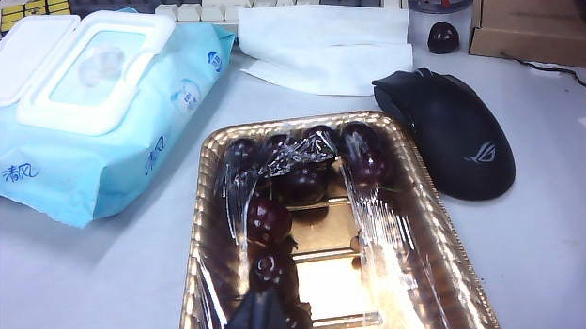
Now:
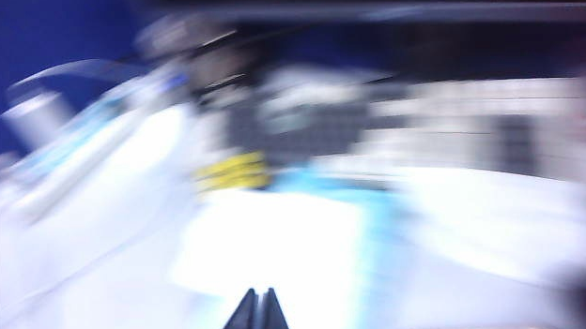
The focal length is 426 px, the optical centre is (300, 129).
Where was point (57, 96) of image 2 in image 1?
out of view
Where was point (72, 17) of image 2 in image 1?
out of view
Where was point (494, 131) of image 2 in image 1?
out of view
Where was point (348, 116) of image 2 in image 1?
out of view
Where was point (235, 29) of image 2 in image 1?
out of view
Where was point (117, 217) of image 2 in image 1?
out of view
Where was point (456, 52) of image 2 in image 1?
out of view
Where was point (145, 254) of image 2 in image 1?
out of view
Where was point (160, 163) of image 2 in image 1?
out of view
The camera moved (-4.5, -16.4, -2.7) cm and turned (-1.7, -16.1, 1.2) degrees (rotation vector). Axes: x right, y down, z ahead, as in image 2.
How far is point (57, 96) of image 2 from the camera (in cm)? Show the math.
In image 1: out of view, so can't triangulate
Depth by eye: about 66.0 cm
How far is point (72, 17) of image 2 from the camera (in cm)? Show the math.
In image 1: out of view, so can't triangulate
Depth by eye: about 65.4 cm
